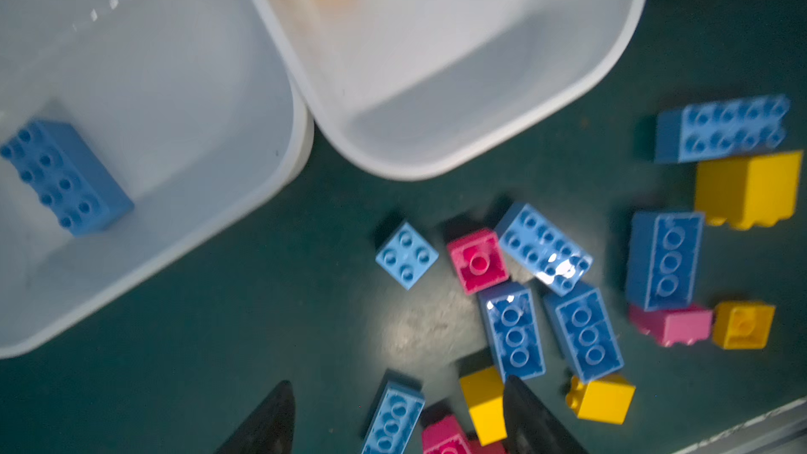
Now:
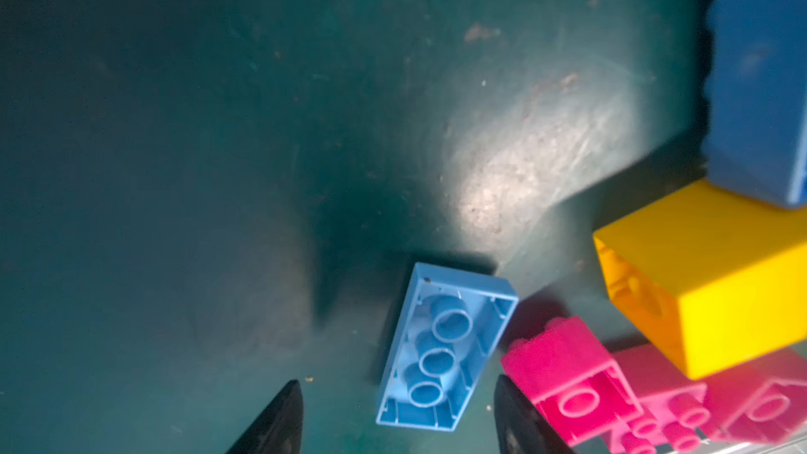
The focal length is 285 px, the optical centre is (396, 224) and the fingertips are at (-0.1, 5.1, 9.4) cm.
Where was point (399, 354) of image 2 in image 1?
[375, 422]
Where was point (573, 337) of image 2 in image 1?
[450, 423]
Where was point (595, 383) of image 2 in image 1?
[453, 445]
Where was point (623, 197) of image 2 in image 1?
[469, 366]
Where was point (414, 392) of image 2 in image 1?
[379, 443]
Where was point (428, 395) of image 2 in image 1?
[386, 446]
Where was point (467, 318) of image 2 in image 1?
[405, 409]
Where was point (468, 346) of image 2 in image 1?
[405, 422]
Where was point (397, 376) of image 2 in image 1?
[373, 434]
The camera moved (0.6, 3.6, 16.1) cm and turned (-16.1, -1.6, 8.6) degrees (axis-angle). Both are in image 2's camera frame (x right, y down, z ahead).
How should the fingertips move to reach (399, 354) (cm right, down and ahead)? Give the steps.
In image 1: (375, 422)
Lens distortion: small, but non-square pixels can throw off triangulation
Depth ≈ 9.5 cm
Right of the camera ≈ 0.1 cm
Down from the camera ≈ 4.0 cm
From the fingertips = (right, down, depth) - fingertips = (0.1, 4.0, 9.5) - (-0.1, 5.1, 9.4) = (0.2, -1.1, 0.1) cm
Between the fingers? maybe
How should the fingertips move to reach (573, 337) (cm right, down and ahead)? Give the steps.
In image 1: (450, 423)
Lens distortion: small
With the camera's turn undone = (450, 423) rotated by (16.1, 1.6, -8.6) degrees = (471, 313)
Disparity in x = 471 - 573 = -102 px
Pixels from centre = 471 - 396 = 75 px
Depth = (focal length · move right - pixels from centre · move ahead) / disparity = (285 · 0.6 - 75 · 16.1) / (-102) = (171 - 1207.5) / (-102) = -1036.5 / (-102) = 10.2 cm
Right of the camera ≈ 6.3 cm
Down from the camera ≈ 3.7 cm
From the fingertips = (right, down, depth) - fingertips = (6.3, 3.7, 10.2) - (-0.1, 5.1, 9.4) = (6.4, -1.4, 0.8) cm
Between the fingers? no
